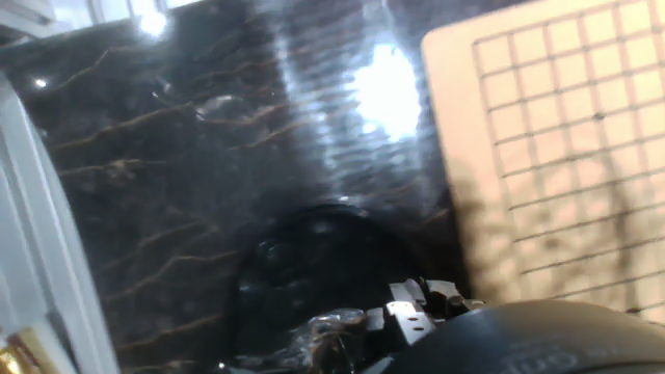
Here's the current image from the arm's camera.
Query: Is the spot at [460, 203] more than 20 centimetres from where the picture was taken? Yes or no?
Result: Yes.
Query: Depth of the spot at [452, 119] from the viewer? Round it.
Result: 32 centimetres.
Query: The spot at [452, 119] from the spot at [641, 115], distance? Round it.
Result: 13 centimetres.
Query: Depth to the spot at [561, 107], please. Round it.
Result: 32 centimetres.
